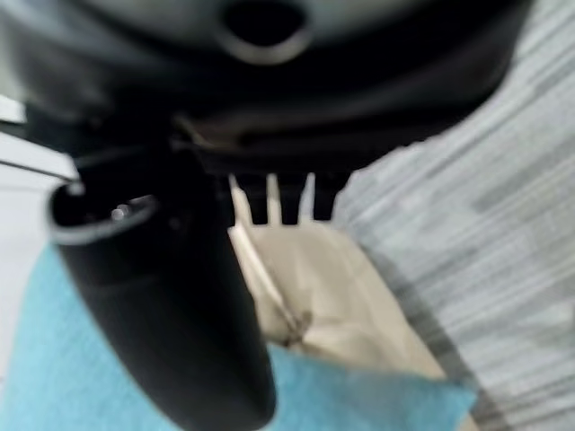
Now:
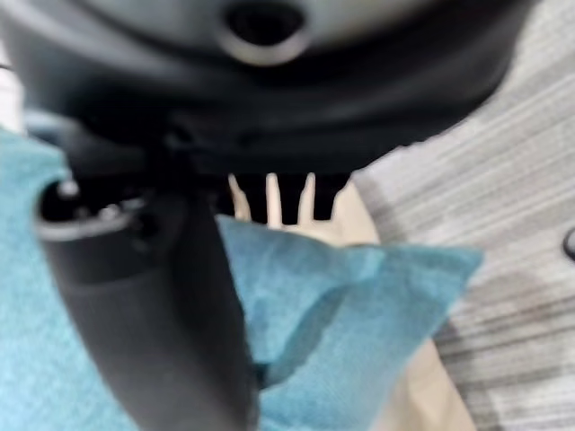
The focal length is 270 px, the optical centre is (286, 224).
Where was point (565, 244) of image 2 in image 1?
out of view
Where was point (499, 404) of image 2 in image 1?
out of view
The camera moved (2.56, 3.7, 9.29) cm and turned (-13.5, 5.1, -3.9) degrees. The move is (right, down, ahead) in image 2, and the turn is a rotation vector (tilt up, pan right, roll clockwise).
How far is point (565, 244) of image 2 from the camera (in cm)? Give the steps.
In image 1: out of view, so can't triangulate
Depth ≈ 41.7 cm
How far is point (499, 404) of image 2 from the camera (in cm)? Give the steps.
In image 1: out of view, so can't triangulate
Depth ≈ 45.6 cm
